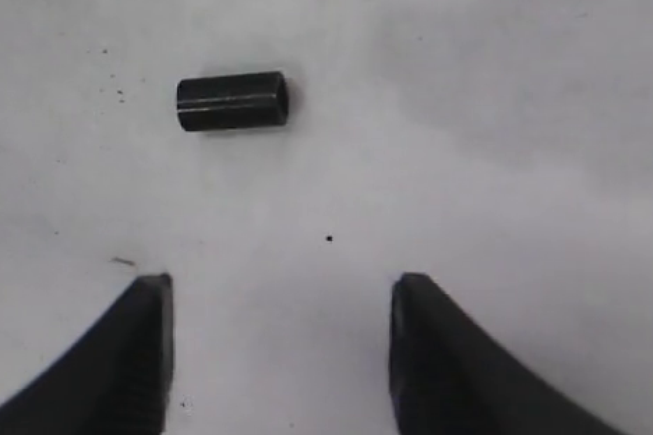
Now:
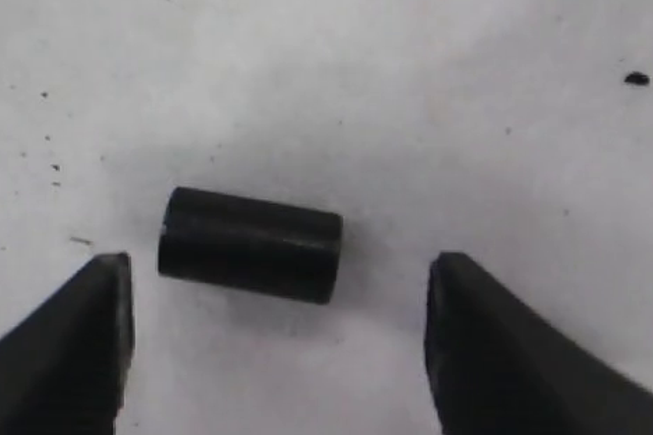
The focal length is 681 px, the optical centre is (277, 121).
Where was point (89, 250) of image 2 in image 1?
[148, 137]
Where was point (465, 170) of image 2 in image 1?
[349, 30]
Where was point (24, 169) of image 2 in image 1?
[103, 98]
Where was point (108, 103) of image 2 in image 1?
[139, 47]
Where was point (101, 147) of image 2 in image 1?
[141, 73]
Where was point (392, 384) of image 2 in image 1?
[345, 176]
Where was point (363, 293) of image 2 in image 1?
[311, 122]
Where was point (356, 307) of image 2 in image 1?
[309, 132]
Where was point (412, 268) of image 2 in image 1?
[335, 99]
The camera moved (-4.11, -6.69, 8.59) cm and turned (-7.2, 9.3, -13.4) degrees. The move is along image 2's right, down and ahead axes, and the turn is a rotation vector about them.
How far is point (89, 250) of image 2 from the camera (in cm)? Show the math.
Match in image 1: (148, 137)
Lens distortion: small
Without the rotation = (148, 137) rotated by (7.2, -9.3, 13.4) degrees = (38, 5)
Shift in y = 5 − 250 = -245 px
Pixels from centre = 5 − 121 = -116 px
Depth = (focal length × move down − pixels from centre × move ahead) / shift = (681 × (-6.69) − (-116) × 8.59) / (-245) = (-4555.89 − (-996.44)) / (-245) = -3559.45 / (-245) = 14.5 cm
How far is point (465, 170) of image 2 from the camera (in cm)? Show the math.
Match in image 1: (349, 30)
Lens distortion: small
Without the rotation = (349, 30) rotated by (7.2, -9.3, 13.4) degrees = (269, -51)
Shift in y = -51 − 170 = -221 px
Pixels from centre = -51 − 121 = -172 px
Depth = (focal length × move down − pixels from centre × move ahead) / shift = (681 × (-6.69) − (-172) × 8.59) / (-221) = (-4555.89 − (-1477.48)) / (-221) = -3078.41 / (-221) = 13.9 cm
